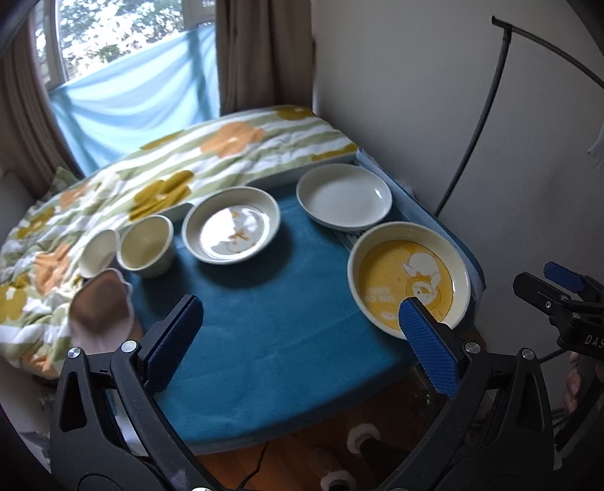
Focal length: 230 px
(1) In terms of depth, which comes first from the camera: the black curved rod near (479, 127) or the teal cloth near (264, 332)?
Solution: The teal cloth
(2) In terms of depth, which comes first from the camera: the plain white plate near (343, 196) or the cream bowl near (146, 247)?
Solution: The cream bowl
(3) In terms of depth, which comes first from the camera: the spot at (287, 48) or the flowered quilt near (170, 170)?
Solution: The flowered quilt near (170, 170)
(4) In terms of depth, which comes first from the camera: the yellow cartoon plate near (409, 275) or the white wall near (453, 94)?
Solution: The yellow cartoon plate
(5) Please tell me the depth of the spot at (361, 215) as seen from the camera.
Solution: Approximately 423 millimetres
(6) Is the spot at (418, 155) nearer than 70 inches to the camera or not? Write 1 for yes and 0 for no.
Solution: 1
